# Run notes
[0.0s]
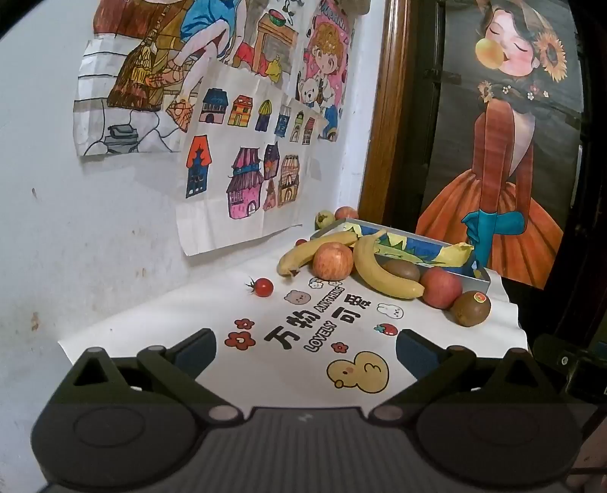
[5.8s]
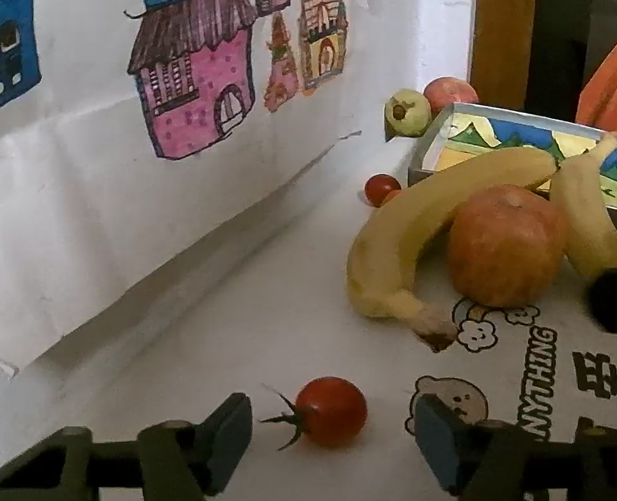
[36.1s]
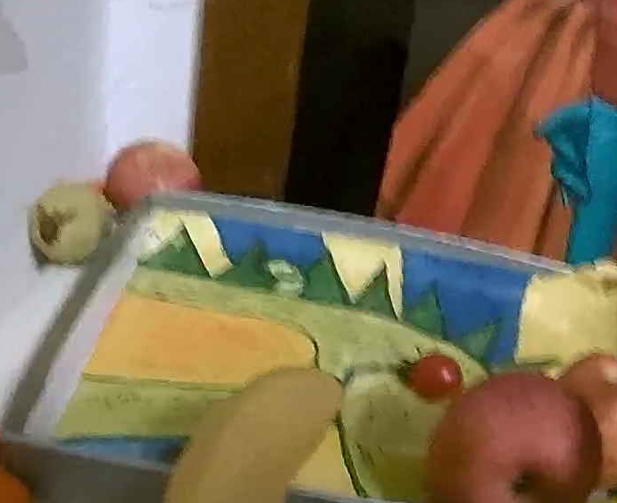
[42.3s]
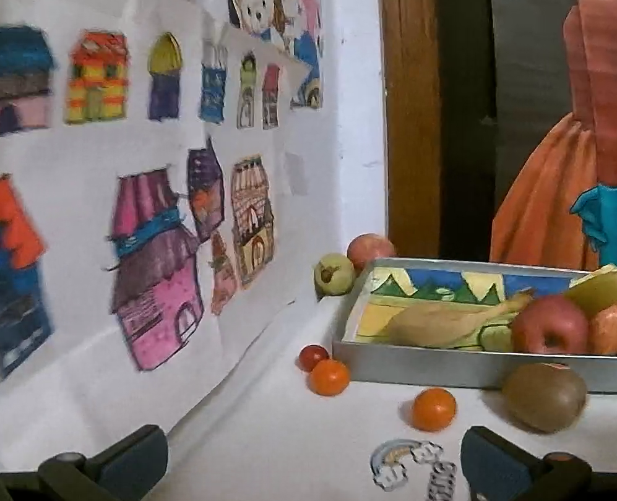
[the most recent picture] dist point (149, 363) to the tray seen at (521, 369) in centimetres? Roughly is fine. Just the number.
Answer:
26
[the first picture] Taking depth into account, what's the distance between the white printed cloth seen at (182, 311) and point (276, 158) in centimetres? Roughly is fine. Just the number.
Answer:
31
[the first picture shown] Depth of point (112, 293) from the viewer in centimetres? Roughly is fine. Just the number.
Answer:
26
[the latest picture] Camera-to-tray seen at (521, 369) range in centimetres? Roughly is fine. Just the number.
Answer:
31
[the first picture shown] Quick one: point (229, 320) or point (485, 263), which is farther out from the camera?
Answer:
point (485, 263)
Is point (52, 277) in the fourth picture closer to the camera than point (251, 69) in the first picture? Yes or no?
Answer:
Yes.
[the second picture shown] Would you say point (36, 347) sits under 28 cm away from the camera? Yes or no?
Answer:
Yes.
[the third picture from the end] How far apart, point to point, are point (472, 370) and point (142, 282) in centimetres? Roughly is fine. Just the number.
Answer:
15
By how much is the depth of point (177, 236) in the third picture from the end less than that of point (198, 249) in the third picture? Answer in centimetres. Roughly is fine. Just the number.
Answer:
24
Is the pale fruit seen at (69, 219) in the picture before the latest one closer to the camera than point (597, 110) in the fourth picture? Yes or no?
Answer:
Yes.
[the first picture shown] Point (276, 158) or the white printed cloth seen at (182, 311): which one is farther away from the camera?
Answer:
point (276, 158)
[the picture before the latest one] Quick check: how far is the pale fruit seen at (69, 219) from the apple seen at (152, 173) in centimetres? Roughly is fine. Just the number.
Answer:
8
